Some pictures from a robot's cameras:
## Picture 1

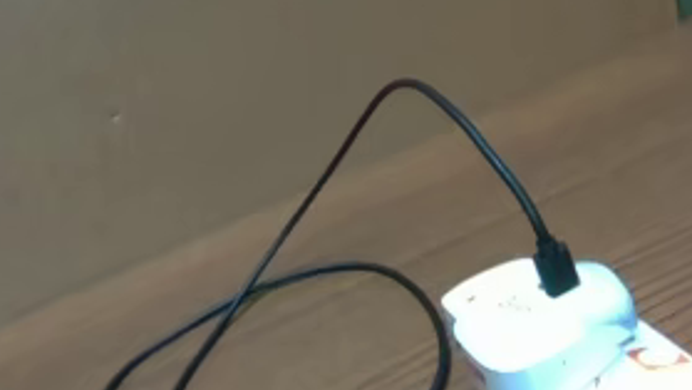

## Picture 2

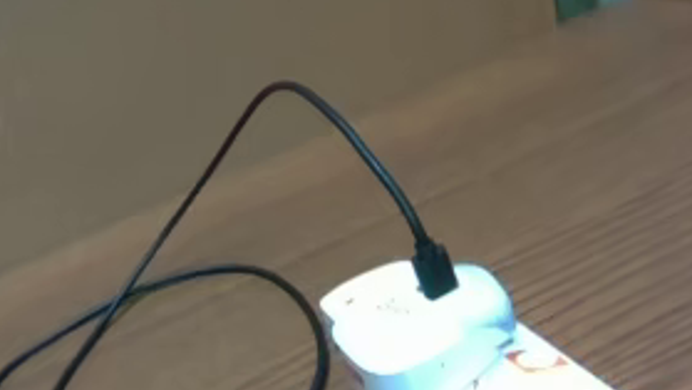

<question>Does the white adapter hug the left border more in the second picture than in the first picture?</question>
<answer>yes</answer>
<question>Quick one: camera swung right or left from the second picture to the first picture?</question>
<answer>left</answer>
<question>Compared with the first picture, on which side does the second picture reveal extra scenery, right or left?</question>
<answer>right</answer>
